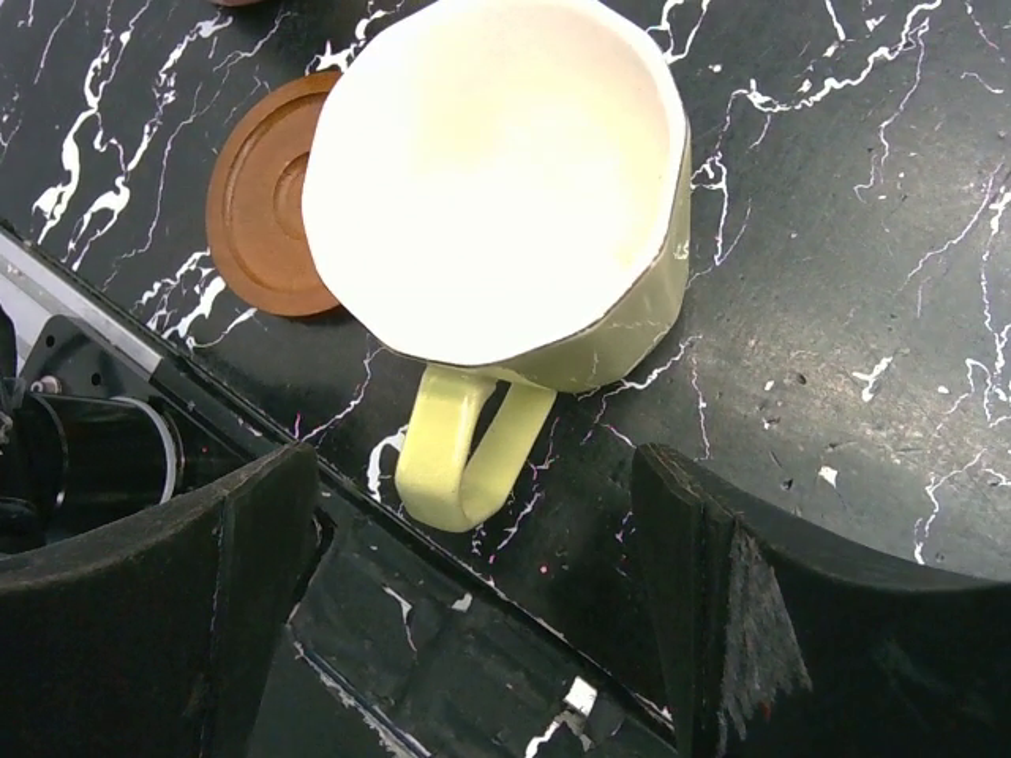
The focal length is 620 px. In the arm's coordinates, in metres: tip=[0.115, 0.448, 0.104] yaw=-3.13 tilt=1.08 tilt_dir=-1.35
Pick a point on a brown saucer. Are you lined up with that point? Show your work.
Brown saucer: pixel (258, 243)
Going straight down, the gripper lands at: (472, 454)
Error right in the picture ≈ -0.132 m
Error up in the picture ≈ 0.099 m
Picture right, in the arm's axes = (cos(yaw), sin(yaw)) = (cos(-3.13), sin(-3.13)) = (-1.000, -0.012)
Picture up, in the arm's axes = (-sin(yaw), cos(yaw)) = (0.012, -1.000)
Move = error right * picture right + error up * picture up = -0.132 * (-1.000, -0.012) + 0.099 * (0.012, -1.000) = (0.133, -0.097) m
Goal = tip + move = (0.115, 0.448) + (0.133, -0.097) = (0.248, 0.351) m
Distance to move = sqrt(0.133^2 + (-0.097)^2) = 0.165 m
Lined up (within 0.02 m)? 0.165 >= 0.02, so no
